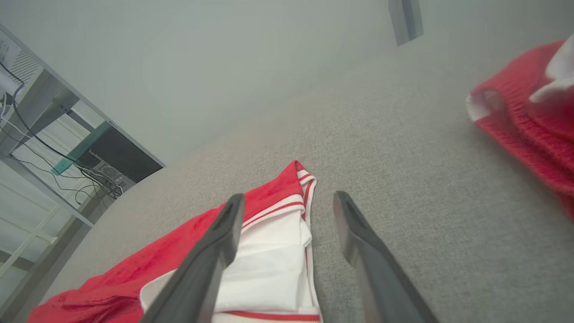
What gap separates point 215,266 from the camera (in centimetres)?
7.2

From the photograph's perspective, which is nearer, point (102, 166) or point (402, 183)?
point (402, 183)

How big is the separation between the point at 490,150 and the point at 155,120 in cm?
88.9

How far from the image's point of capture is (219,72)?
2.145 feet

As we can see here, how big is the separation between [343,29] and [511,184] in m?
0.584

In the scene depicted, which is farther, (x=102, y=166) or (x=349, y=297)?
(x=102, y=166)

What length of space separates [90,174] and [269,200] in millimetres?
1438

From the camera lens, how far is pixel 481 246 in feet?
0.399

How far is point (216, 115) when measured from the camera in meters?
0.751

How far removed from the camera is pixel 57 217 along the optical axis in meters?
1.558

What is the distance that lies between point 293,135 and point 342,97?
8.4 centimetres

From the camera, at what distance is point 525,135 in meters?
0.124

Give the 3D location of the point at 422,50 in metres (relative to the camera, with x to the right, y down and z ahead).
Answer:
(0.171, -0.160, 0.271)

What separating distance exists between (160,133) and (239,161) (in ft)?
2.118

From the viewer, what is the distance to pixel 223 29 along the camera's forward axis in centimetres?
57.8

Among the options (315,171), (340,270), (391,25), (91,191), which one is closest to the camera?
(340,270)

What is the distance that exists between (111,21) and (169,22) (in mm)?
157

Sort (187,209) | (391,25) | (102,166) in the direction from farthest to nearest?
1. (102,166)
2. (391,25)
3. (187,209)

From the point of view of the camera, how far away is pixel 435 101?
203mm

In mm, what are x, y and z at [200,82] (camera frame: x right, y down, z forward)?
(-263, -293, 677)

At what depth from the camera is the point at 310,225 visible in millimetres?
186

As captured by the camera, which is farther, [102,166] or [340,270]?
[102,166]

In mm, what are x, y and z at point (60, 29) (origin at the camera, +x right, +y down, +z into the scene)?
(-623, -409, 575)
